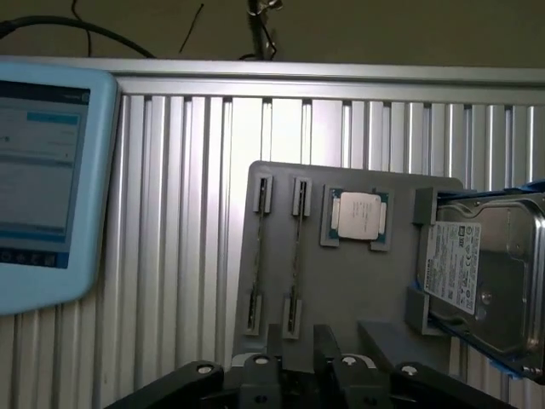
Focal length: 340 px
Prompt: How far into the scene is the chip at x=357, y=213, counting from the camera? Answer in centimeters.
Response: 31 cm

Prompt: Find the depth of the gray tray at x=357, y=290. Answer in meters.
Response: 0.32 m

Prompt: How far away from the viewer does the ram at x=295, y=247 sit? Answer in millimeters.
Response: 320 mm

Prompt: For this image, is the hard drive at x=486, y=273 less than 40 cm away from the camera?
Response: yes

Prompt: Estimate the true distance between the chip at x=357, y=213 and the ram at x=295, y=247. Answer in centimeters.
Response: 7 cm

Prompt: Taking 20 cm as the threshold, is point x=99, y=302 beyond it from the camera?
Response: yes

